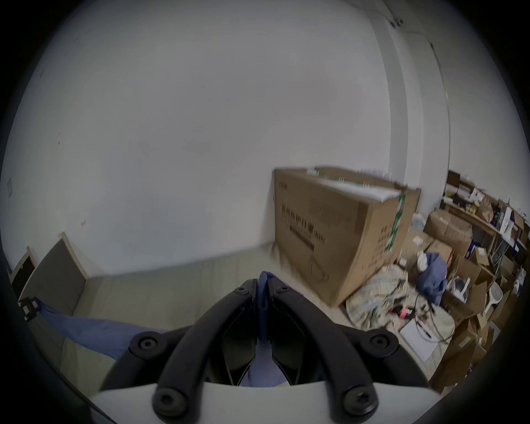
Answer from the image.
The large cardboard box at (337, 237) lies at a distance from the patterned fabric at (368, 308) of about 34.5 cm.
